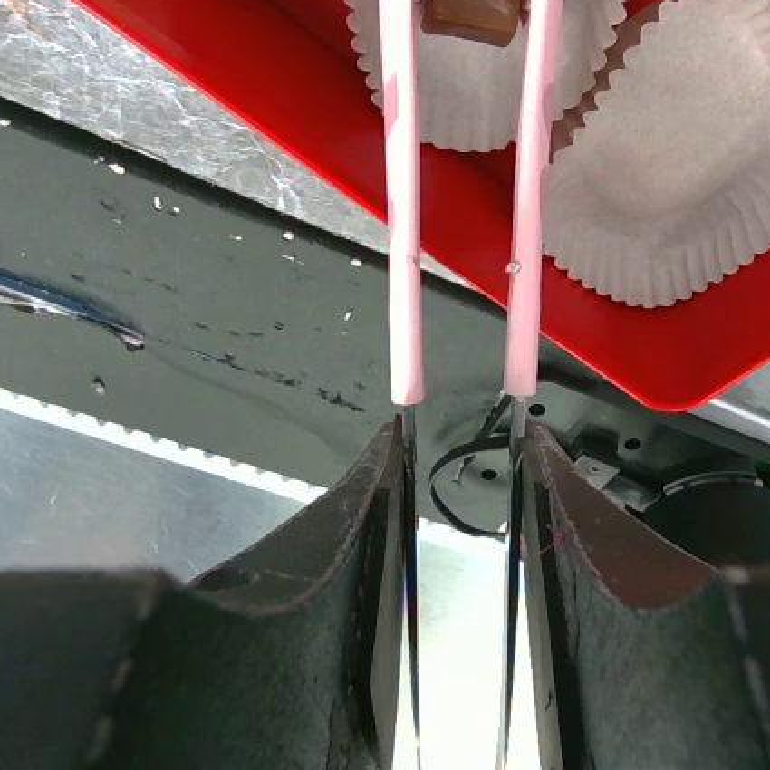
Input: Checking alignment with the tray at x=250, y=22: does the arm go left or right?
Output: left
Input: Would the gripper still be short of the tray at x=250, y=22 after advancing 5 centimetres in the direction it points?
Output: Yes.
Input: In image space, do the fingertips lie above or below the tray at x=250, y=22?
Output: Below.
